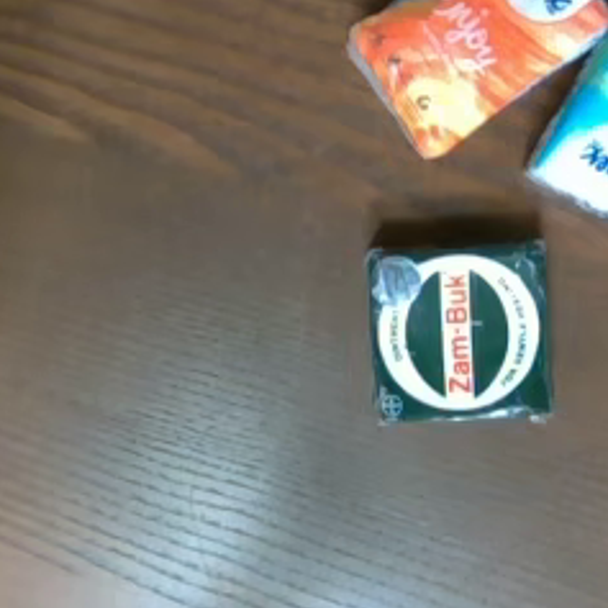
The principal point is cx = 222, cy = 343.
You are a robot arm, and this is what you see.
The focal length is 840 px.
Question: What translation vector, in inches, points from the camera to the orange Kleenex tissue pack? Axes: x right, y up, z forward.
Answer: (3.6, 4.2, 10.6)

